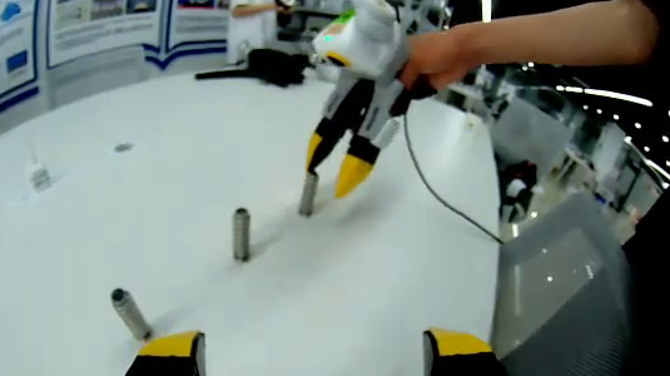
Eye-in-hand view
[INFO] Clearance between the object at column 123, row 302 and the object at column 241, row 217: 11 cm
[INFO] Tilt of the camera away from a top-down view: 58 degrees
